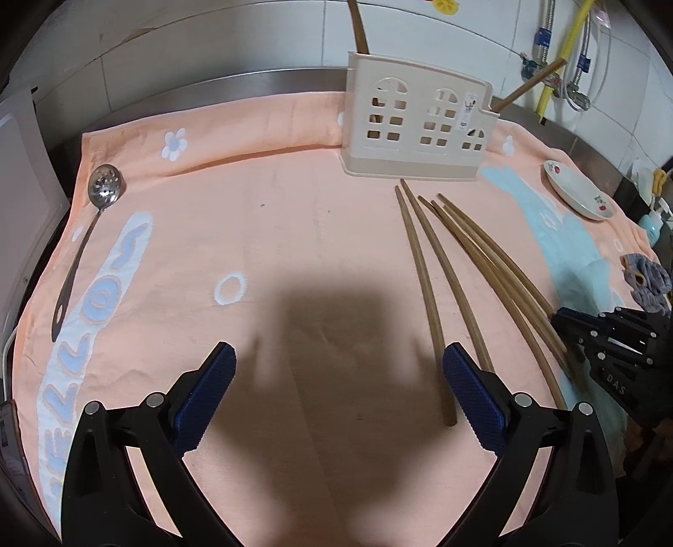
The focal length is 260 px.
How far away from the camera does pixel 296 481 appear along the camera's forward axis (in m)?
0.10

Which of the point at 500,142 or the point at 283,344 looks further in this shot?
the point at 500,142

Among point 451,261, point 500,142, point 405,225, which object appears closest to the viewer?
point 451,261

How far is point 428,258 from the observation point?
0.696 feet

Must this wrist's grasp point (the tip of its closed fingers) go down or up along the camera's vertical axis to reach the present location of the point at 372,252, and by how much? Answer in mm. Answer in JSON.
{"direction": "up", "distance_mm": 50}

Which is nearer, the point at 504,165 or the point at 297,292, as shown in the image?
the point at 297,292

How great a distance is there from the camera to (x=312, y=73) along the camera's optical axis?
0.850ft

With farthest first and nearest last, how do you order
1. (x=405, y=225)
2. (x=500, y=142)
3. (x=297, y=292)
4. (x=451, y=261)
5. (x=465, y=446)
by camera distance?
(x=500, y=142) > (x=405, y=225) > (x=451, y=261) > (x=297, y=292) > (x=465, y=446)

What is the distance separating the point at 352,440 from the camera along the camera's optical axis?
12.2 centimetres

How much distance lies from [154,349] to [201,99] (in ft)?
0.99

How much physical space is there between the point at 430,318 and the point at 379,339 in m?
0.04

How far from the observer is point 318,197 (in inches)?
10.02

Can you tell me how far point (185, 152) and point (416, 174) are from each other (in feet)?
0.99

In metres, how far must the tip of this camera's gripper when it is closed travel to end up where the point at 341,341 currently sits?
0.03

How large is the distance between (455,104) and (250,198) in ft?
0.80

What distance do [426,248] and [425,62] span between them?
30.9 centimetres

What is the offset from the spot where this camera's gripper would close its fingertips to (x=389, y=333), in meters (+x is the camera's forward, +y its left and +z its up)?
(0.035, -0.034, -0.006)

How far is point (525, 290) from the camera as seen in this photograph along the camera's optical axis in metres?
0.19

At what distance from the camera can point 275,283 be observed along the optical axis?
18.5 cm

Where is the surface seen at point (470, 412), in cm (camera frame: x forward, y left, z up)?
(7.8, -4.9, -5.3)

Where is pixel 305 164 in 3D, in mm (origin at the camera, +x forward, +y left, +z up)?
(297, 41, 131)

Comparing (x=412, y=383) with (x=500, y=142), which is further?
(x=500, y=142)

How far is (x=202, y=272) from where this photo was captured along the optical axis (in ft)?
0.61

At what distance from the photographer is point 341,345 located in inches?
6.25

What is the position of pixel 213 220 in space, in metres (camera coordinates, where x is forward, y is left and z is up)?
(0.226, 0.121, 0.049)

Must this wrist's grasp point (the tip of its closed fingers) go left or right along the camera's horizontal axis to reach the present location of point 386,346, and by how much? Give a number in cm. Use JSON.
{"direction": "right", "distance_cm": 3.1}

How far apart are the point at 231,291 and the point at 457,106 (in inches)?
11.46
